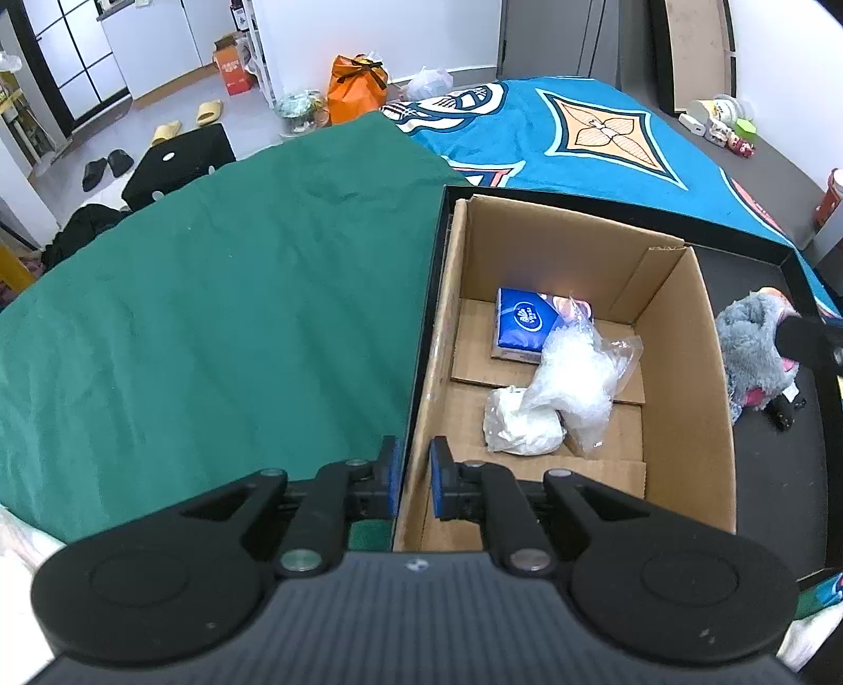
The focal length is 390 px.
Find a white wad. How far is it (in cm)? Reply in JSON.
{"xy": [519, 427], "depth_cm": 22.0}
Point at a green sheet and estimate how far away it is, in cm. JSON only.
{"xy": [222, 295], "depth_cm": 32.8}
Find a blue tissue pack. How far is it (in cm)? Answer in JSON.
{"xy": [525, 322], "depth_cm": 25.6}
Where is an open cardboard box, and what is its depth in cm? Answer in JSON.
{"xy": [701, 338], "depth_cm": 18.4}
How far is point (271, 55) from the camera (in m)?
1.04
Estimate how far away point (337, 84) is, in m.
1.07
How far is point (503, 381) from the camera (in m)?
0.26
